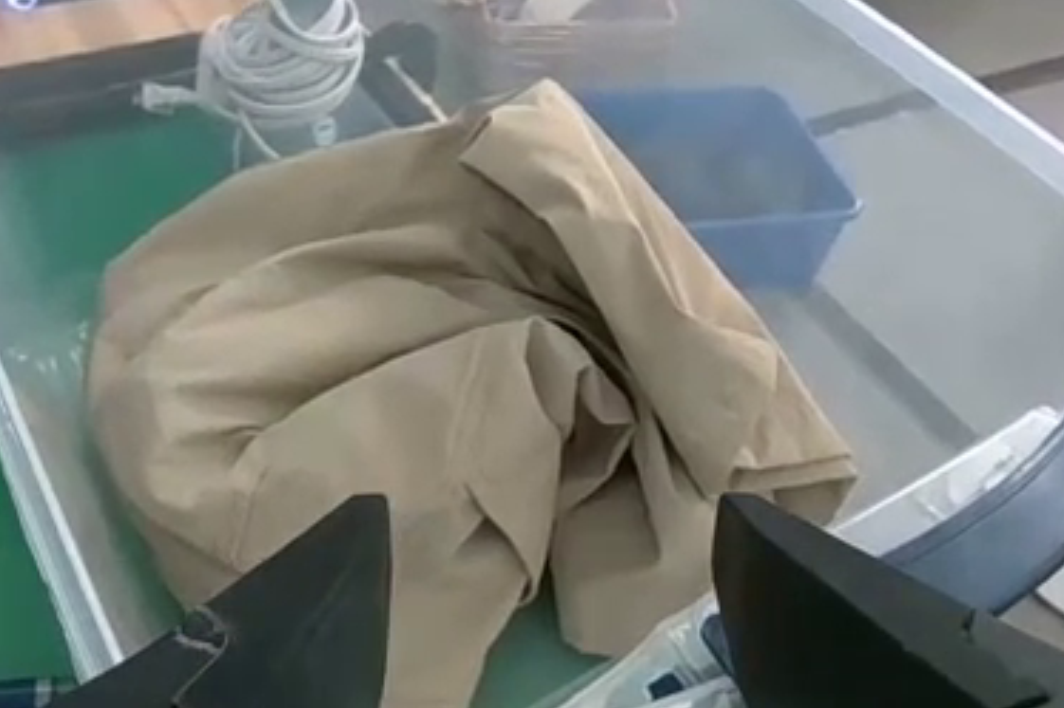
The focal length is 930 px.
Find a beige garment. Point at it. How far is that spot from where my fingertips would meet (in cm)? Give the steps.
Where the fingertips would meet: at (577, 544), depth ~ 10.9 cm
Beige garment: at (425, 319), depth ~ 39.0 cm
Forward = object depth - fingertip depth = 39.0 - 10.9 = 28.1 cm
Right of the fingertips ~ -3.7 cm
Down from the fingertips ~ -4.7 cm
Total distance = sqrt(forward**2 + right**2 + down**2) = sqrt(28.1**2 + (-3.7)**2 + (-4.7)**2) = 28.7 cm
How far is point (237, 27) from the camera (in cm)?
59.3
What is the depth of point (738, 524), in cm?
9.9
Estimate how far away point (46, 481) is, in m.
0.182
